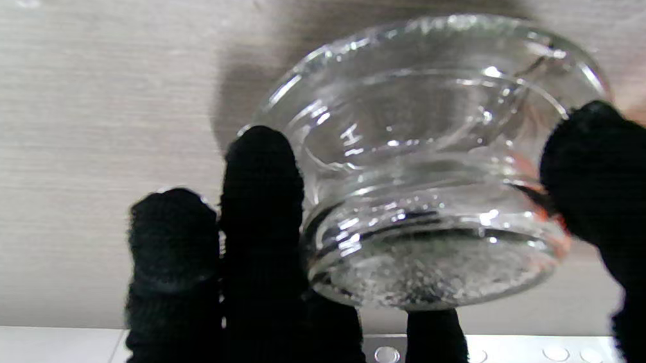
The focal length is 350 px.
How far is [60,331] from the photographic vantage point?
37.1 cm

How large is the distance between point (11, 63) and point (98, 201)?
7.2 centimetres

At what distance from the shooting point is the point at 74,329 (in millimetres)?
372

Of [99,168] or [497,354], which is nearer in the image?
[99,168]

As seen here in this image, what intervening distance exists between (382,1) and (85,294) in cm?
30.3

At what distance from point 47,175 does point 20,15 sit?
73mm

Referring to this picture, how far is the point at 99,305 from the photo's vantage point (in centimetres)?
29.2

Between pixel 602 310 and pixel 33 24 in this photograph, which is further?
pixel 602 310

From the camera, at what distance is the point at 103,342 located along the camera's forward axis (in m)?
0.371

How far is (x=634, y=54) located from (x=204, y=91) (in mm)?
111

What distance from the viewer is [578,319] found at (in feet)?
1.142

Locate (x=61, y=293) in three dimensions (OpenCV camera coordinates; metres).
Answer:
(-0.202, 0.087, 0.264)

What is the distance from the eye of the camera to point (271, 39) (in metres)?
0.085

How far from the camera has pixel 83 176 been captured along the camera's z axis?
0.436 feet

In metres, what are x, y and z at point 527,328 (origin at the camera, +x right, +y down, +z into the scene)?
(0.227, 0.164, 0.381)

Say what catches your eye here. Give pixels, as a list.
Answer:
- small glass dish (427, 183)

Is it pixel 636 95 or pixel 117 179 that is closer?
pixel 636 95

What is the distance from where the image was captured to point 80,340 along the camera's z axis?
369mm
